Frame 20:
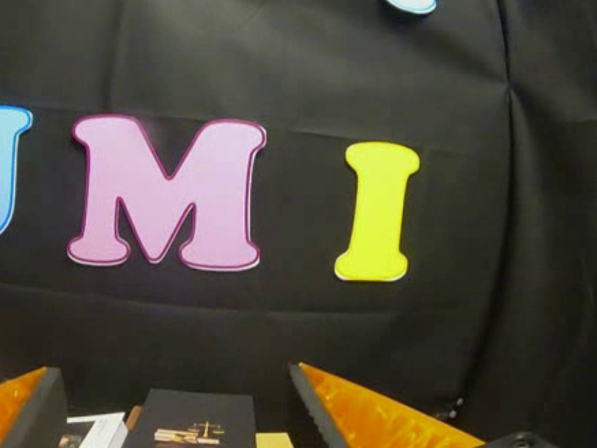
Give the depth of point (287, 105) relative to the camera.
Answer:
about 86.6cm
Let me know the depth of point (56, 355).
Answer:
about 75.6cm
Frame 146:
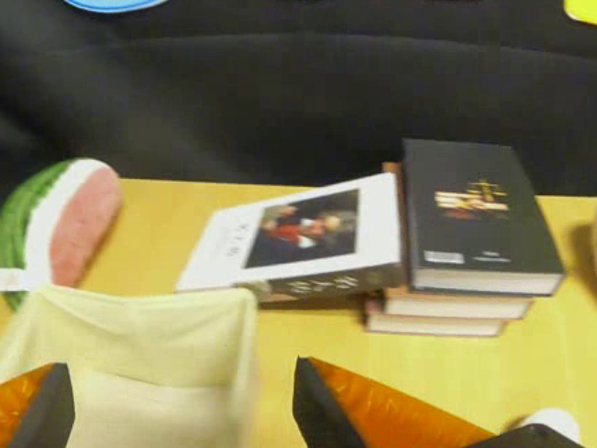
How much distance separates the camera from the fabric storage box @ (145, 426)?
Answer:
about 40.1cm
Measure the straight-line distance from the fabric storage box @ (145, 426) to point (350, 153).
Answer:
about 62.7cm
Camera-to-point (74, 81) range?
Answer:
about 71.5cm
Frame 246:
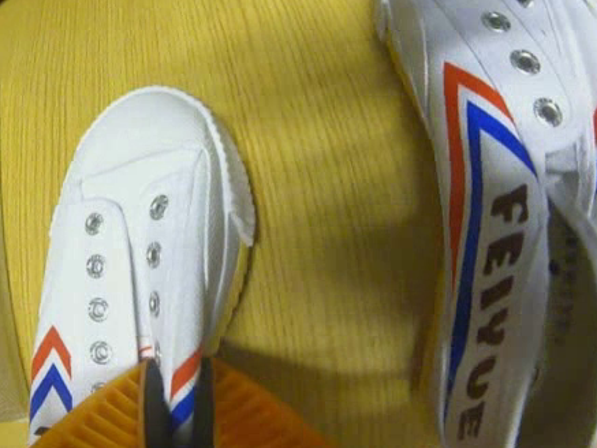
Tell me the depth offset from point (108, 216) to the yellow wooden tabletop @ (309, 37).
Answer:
about 4.1cm
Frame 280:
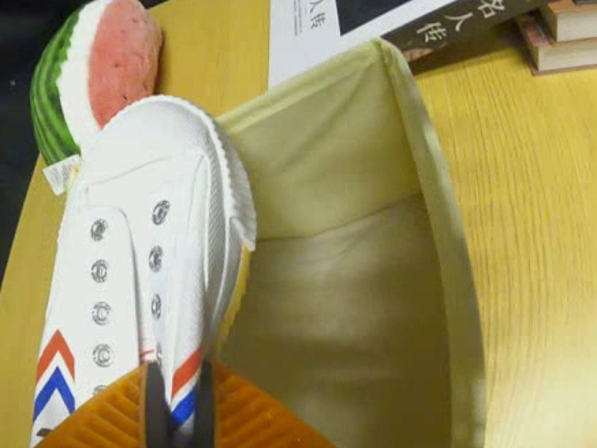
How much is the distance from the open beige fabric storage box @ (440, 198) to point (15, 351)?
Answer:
about 57.2cm
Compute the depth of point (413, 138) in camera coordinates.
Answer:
about 16.9cm
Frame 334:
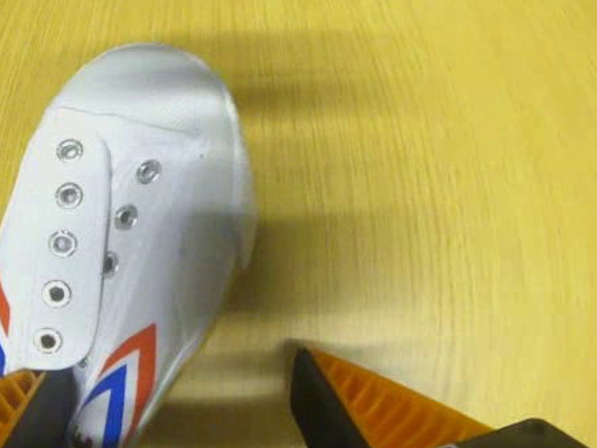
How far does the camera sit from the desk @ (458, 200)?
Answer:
about 19.5cm
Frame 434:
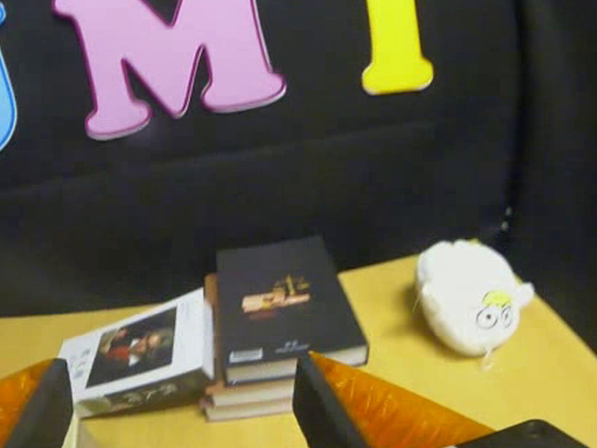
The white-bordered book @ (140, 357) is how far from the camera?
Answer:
about 53.5cm
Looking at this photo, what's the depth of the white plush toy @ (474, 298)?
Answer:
about 57.7cm
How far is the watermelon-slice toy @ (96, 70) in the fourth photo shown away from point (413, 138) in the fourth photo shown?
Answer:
about 36.7cm
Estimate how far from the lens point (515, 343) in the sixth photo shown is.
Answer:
about 59.1cm
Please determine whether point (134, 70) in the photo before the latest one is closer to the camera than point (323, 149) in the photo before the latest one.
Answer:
yes
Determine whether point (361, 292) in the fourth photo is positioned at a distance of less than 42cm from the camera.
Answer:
yes
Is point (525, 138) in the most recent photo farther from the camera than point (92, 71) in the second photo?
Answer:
yes
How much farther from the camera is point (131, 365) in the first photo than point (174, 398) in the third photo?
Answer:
68.0cm
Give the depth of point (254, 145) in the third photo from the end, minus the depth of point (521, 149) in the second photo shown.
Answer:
-58.1cm
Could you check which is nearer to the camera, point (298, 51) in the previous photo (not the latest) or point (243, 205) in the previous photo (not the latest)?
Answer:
point (243, 205) in the previous photo (not the latest)
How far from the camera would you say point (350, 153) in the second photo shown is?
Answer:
about 82.7cm
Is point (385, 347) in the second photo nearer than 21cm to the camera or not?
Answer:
no
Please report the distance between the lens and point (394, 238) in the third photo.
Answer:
about 17.4cm
